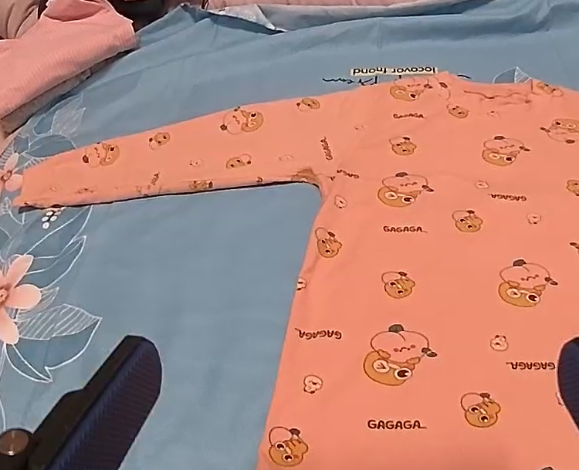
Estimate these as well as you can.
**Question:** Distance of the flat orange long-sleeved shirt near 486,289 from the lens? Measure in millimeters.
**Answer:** Somewhere near 310 millimeters.

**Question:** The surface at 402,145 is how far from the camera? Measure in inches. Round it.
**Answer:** The depth is 17 inches.

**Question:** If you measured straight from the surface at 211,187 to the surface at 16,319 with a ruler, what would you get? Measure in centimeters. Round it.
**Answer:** Just about 22 centimeters.

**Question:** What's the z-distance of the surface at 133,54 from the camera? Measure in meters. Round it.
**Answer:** The camera is 0.64 meters from the surface at 133,54.

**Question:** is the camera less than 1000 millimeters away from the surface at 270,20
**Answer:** yes

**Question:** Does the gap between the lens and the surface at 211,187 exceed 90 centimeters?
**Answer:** no

